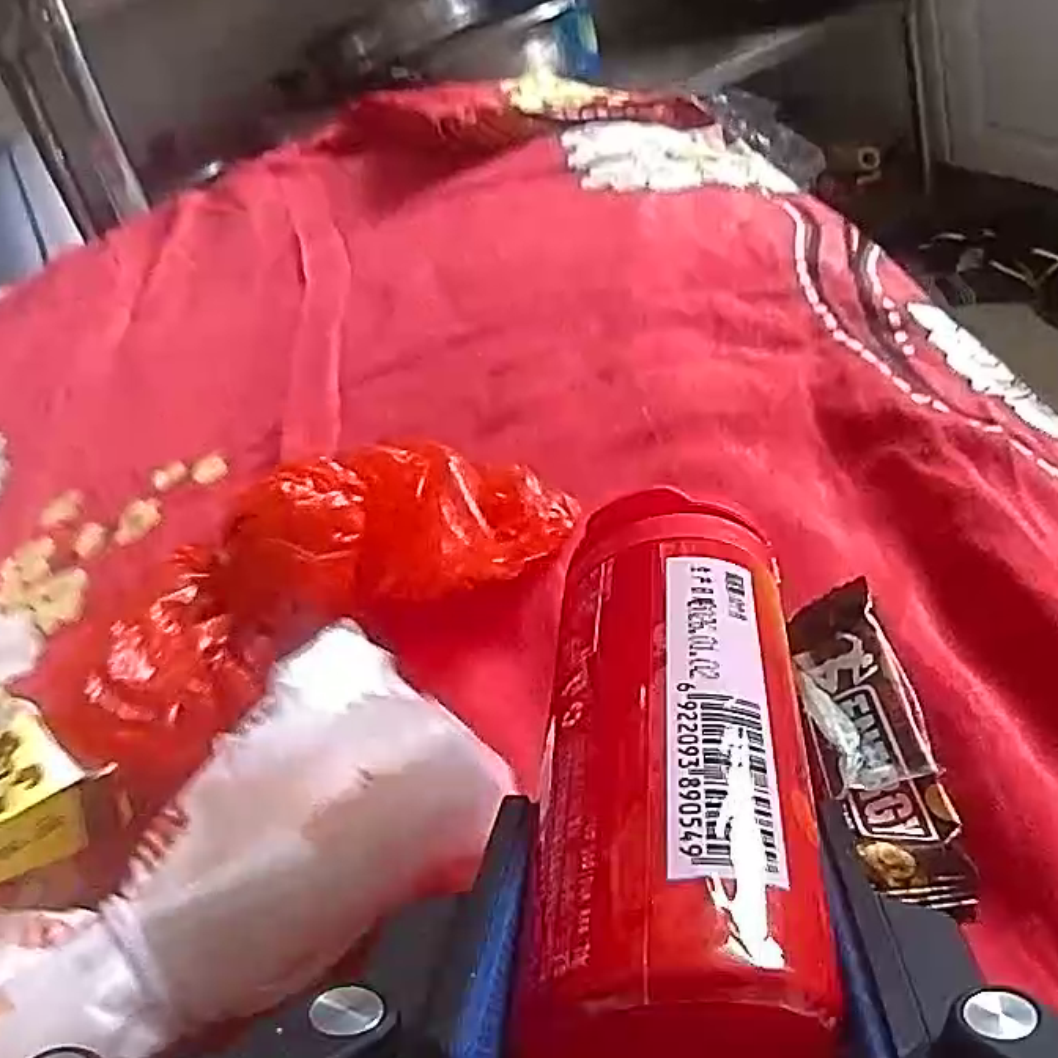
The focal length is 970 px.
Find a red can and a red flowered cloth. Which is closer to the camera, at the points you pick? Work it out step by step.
Red can: pixel (665, 802), depth ≈ 9.7 cm
Red flowered cloth: pixel (680, 312), depth ≈ 32.0 cm
Depths: 9.7 < 32.0
Closer: red can
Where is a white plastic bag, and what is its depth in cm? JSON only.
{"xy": [240, 833], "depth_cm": 16.8}
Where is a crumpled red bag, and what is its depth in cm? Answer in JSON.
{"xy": [366, 532], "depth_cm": 22.0}
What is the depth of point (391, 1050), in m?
0.07
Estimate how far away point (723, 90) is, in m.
1.12
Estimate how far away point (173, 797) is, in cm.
18.2
